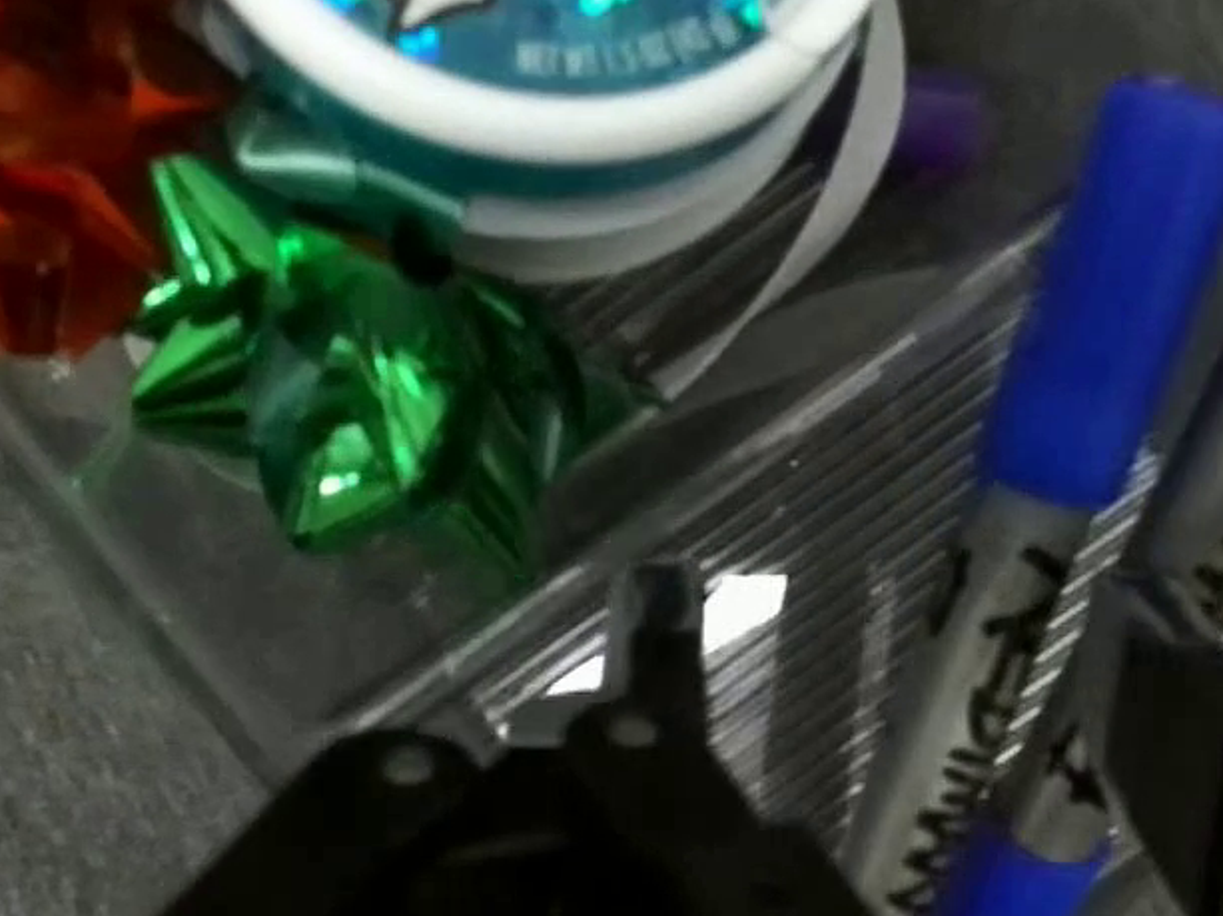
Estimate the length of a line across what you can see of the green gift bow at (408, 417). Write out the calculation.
Actual size ≈ 5.1 cm
Endpoints: (139, 308), (557, 478)
Size in the image = sqrt((557 - 139)^2 + (478 - 308)^2) = 451 px
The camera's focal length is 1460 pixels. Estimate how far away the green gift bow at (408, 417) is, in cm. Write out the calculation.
Depth = focal length * actual size / size in the image = 1460 * 5.1 / 451 = 16.5 cm
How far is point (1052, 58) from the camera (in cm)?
20.9
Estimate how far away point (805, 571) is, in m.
0.221
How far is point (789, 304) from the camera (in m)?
0.211
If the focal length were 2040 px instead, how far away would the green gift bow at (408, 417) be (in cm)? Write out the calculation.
Depth = focal length * actual size / size in the image = 2040 * 5.1 / 451 = 23.1 cm
